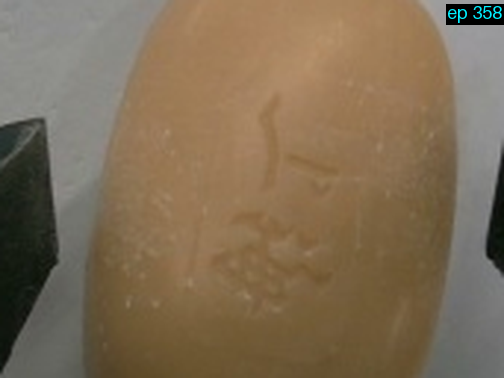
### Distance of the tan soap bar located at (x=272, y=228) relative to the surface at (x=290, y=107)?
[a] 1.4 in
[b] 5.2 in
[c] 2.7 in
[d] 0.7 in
d

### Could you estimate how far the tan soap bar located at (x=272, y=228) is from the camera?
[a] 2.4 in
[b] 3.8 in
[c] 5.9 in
b

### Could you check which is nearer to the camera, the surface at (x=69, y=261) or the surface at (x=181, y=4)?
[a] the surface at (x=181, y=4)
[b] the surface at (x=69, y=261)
a

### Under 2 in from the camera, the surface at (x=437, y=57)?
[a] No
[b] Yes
a

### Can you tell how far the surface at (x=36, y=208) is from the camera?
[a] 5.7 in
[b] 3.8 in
b

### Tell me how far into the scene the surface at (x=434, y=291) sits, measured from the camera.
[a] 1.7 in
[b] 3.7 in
b

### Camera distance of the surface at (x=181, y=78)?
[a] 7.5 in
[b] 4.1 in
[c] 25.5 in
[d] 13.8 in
b

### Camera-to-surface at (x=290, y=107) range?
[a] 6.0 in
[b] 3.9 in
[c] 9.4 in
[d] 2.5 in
b

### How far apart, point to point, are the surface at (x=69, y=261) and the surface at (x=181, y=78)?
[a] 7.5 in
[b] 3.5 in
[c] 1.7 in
c

